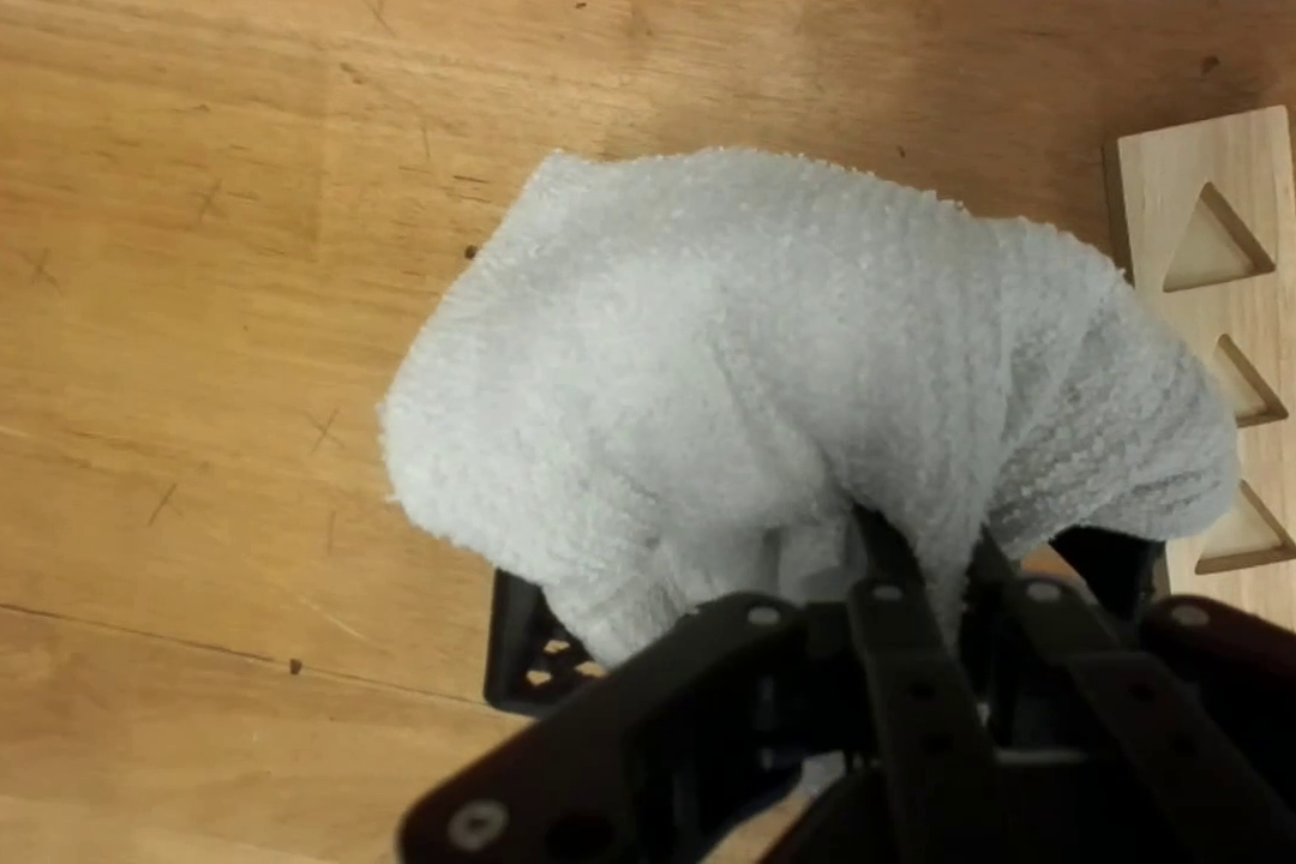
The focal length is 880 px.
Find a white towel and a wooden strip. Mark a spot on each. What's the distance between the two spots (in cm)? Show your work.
White towel: at (744, 343), depth ≈ 15.3 cm
Wooden strip: at (1203, 190), depth ≈ 27.7 cm
Gap in the image plane ≈ 15.5 cm
Depth gap = 27.7 - 15.3 = 12.4 cm
Total distance = sqrt(gap in the image plane^2 + depth gap^2) = sqrt(15.5^2 + 12.4^2) = 19.8 cm
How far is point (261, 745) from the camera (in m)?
0.336
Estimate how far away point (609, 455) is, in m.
0.165
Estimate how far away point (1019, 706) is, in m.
0.120
